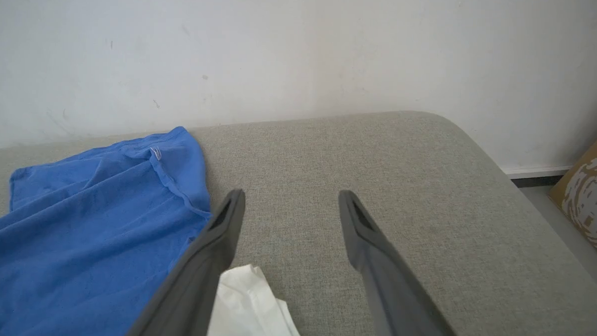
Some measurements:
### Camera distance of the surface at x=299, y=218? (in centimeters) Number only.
25.9

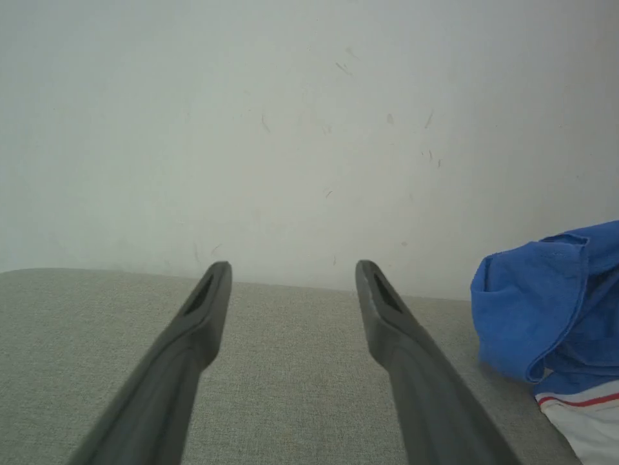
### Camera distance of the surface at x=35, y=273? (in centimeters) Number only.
46.1

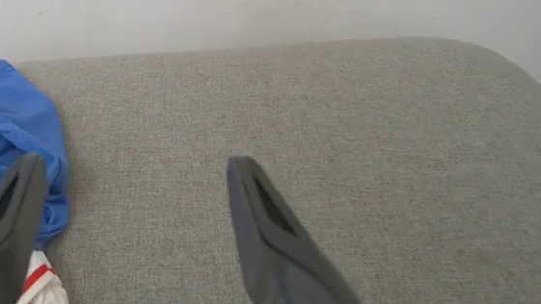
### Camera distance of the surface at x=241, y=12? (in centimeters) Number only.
54.6

